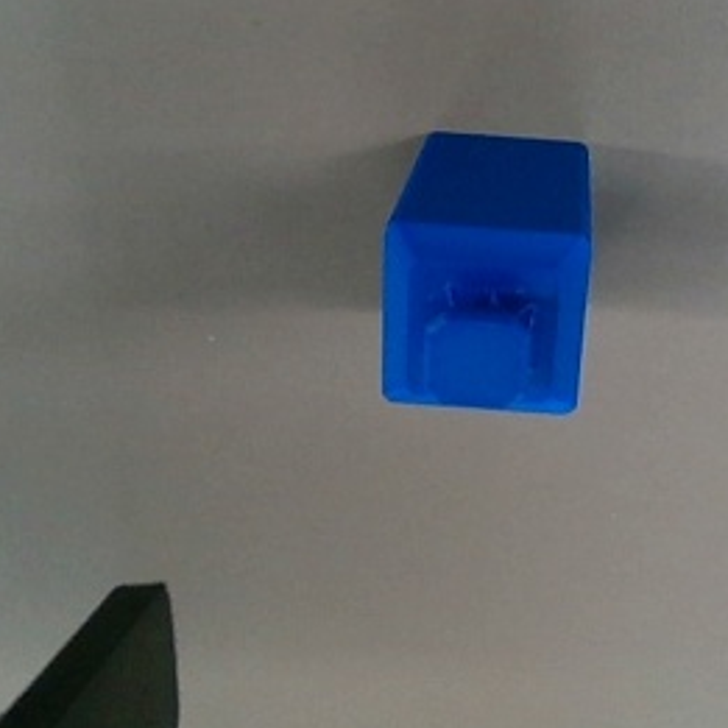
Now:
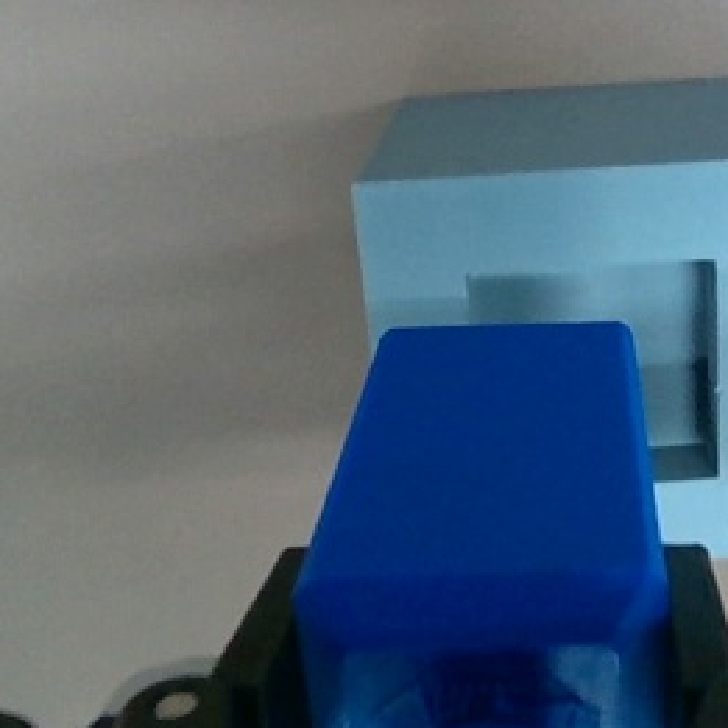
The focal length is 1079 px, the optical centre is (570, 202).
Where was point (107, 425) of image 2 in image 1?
[608, 162]
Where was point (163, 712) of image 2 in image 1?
on the gripper
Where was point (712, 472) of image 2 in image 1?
out of view
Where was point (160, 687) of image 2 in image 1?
on the gripper
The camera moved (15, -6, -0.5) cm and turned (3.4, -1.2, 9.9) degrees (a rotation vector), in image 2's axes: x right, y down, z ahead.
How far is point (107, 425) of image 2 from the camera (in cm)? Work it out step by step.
Same point in image 1: (608, 162)
Lens distortion: small
Corrected for the turn = (608, 162) rotated by (-3.4, 1.2, -9.9) degrees = (629, 218)
Shift in x = 629 − 107 = 522 px
Pixels from centre = 629 − 570 = 59 px
Depth = (focal length × move right − pixels from centre × move ahead) / shift = (1079 × 15 − 59 × (-0.5)) / 522 = (16185 − (-29.5)) / 522 = 16214.5 / 522 = 31.1 cm
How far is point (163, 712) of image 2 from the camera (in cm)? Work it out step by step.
Same point in image 1: it moves with the camera, so can't triangulate
Depth ≈ 10.5 cm
